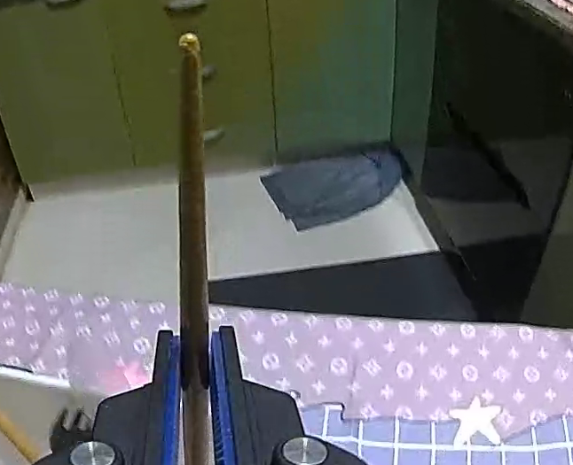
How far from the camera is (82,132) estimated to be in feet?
5.385

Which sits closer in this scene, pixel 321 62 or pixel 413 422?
pixel 413 422

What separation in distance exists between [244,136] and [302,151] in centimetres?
21.0

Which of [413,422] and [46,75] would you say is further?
[46,75]

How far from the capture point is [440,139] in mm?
1453

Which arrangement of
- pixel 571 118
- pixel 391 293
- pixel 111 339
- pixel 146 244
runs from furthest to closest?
pixel 146 244 > pixel 391 293 > pixel 571 118 > pixel 111 339

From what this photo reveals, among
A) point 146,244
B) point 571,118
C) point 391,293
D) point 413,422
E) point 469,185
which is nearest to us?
point 413,422

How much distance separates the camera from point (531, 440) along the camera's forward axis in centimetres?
34.6

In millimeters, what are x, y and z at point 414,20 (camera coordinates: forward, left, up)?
(1438, -380, 587)

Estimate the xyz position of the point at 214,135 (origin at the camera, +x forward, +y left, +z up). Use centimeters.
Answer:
(173.8, 23.0, 31.5)

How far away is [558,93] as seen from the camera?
870 mm

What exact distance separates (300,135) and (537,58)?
99.2cm

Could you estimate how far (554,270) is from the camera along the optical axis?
97.7 centimetres

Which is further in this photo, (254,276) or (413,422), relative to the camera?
(254,276)

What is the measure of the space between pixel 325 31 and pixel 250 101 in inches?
12.82

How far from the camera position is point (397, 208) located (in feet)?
5.698

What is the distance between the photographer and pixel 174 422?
3.61 inches

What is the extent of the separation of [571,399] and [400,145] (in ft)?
4.914

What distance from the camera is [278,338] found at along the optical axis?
1.403ft

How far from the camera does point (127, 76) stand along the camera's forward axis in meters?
1.544

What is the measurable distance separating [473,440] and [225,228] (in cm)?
136.7

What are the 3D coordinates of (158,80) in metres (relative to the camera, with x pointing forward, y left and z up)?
(1.574, 0.378, 0.462)

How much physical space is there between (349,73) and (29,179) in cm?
112.7
